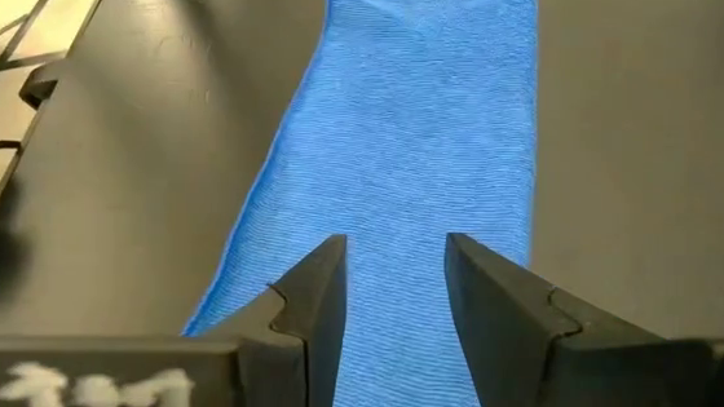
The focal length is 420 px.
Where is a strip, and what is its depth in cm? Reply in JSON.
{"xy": [418, 138], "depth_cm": 22.2}
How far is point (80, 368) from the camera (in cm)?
3.5
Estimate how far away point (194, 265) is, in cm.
21.0
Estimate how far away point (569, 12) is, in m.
0.256
